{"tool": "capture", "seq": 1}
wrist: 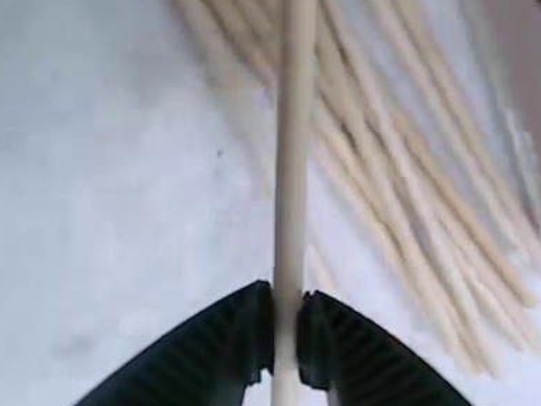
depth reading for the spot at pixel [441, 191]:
0.24 m
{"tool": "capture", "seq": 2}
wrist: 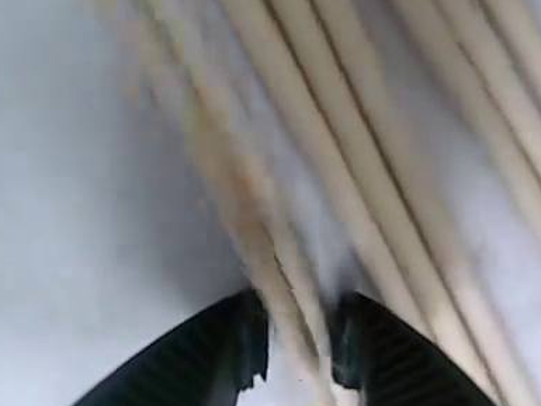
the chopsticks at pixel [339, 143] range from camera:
0.13 m
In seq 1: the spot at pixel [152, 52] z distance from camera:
0.19 m
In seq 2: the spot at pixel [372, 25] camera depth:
0.12 m
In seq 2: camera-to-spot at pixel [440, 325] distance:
0.14 m
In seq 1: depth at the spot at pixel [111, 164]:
0.20 m
